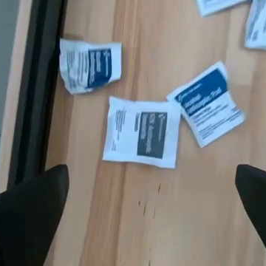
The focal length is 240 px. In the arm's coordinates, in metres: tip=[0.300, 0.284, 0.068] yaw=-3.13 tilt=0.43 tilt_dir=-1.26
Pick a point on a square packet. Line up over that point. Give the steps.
Square packet: pixel (140, 131)
Where the gripper would land: (160, 166)
Error right in the picture ≈ -0.015 m
Error up in the picture ≈ 0.026 m
Picture right, in the arm's axes = (cos(yaw), sin(yaw)) = (cos(-3.13), sin(-3.13)) = (-1.000, -0.012)
Picture up, in the arm's axes = (-sin(yaw), cos(yaw)) = (0.012, -1.000)
Move = error right × picture right + error up × picture up = -0.015 × (-1.000, -0.012) + 0.026 × (0.012, -1.000) = (0.015, -0.026) m
Target = tip + move = (0.300, 0.284) + (0.015, -0.026) = (0.315, 0.258) m
Distance to move = √(0.015² + (-0.026)²) = 0.030 m
Already lined up (within 0.02 m)? 0.030 ≥ 0.02, so no
